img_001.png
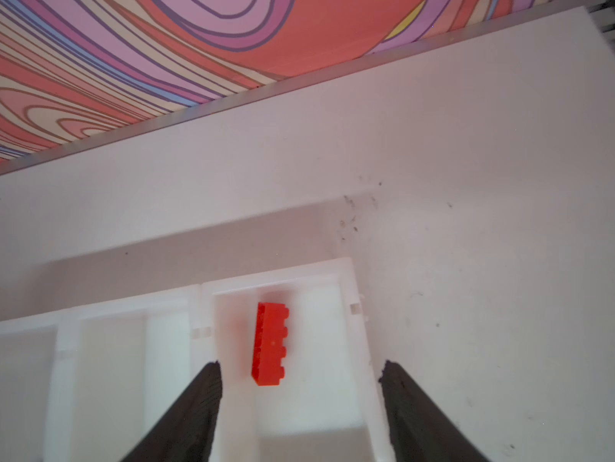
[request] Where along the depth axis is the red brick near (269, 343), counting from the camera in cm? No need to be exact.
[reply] About 22 cm.
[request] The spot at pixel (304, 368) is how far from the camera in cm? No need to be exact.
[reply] About 25 cm.
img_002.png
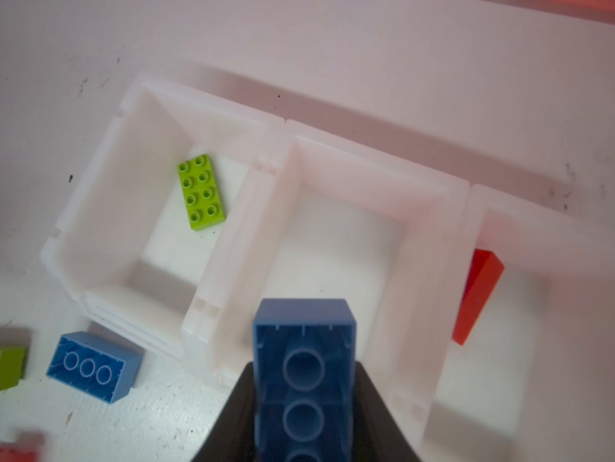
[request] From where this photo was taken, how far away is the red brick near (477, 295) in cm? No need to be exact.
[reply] About 19 cm from the camera.
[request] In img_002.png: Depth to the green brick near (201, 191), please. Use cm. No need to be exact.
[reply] That's 24 cm.
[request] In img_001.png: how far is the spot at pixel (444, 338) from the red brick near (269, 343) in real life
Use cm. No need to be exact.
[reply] Just about 16 cm.
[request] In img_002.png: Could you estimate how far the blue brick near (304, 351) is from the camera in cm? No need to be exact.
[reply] That's 7 cm.
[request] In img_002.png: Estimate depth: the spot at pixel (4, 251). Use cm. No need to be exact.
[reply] I'd say 25 cm.
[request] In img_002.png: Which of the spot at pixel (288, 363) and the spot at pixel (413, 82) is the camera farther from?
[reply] It's the spot at pixel (413, 82).
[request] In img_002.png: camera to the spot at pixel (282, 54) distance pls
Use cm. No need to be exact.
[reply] It's about 28 cm away.
